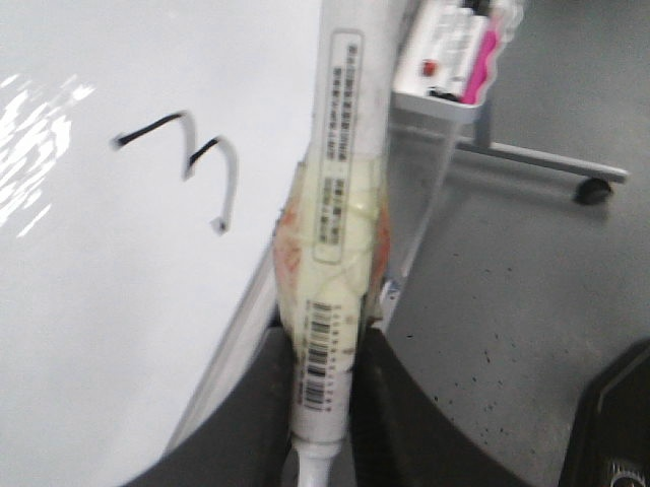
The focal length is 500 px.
measured distance the surface at x=43, y=469 to the surface at x=258, y=288 = 12 cm
camera-to-surface at x=258, y=288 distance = 27 cm
the surface at x=43, y=469 range from camera = 21 cm
